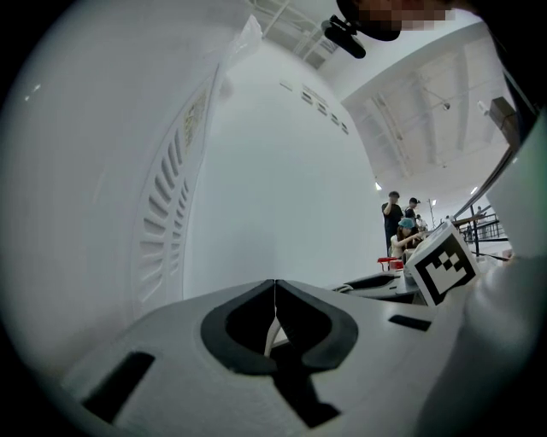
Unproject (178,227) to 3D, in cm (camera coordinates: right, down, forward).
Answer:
(-12.8, 1.4, 14.9)

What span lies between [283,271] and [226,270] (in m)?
0.14

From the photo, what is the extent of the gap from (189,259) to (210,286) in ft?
0.21

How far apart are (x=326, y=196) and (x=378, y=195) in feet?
2.61

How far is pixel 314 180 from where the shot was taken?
0.44 m

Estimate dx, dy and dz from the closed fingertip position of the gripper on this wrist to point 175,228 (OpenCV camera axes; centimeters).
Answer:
(-13.0, -3.9, 2.7)

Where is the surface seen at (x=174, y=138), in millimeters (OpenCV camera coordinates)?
(-79, -62, 78)

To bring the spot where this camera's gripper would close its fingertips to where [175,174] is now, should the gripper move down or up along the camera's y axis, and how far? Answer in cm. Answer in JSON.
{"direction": "up", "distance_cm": 9.5}

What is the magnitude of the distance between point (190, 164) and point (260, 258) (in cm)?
22.4

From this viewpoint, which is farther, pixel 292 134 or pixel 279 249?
pixel 292 134

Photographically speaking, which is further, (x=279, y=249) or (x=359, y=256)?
(x=359, y=256)

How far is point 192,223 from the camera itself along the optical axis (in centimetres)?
22.2

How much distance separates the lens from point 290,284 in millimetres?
94

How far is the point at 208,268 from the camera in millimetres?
220

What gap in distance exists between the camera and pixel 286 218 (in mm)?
340

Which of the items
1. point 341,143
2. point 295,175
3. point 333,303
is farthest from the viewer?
point 341,143

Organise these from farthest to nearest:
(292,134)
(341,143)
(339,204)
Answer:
(341,143)
(339,204)
(292,134)

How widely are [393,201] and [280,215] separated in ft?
10.60

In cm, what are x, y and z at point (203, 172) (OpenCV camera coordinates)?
(-15.2, -9.5, 25.1)

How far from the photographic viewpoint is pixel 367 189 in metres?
0.75

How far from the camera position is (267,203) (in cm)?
32.0

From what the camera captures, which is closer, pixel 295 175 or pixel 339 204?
pixel 295 175

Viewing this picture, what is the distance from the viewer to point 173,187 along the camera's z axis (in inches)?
4.13

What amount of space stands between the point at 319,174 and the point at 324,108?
2.192ft

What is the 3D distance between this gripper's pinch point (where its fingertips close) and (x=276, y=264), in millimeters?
195

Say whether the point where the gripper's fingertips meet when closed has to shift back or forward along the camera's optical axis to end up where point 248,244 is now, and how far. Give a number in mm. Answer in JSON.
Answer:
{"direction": "forward", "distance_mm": 161}

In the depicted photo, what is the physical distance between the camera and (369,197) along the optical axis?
2.439ft
